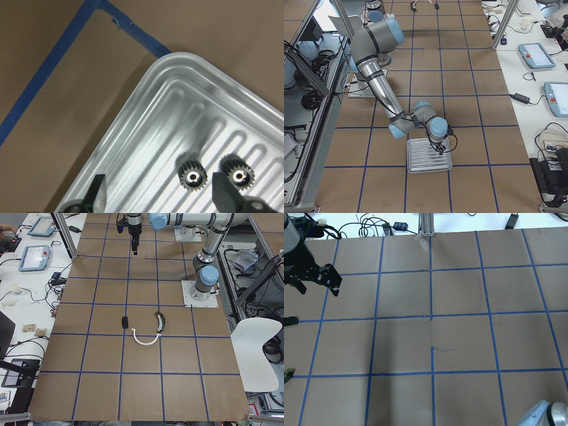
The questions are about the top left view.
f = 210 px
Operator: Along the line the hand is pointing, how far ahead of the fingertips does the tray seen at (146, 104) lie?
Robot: Projected onto the approach axis, the distance from the fingertips to the tray seen at (146, 104) comes to 0.8 centimeters.
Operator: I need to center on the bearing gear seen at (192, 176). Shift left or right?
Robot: To reach the bearing gear seen at (192, 176), the hand has to go right.
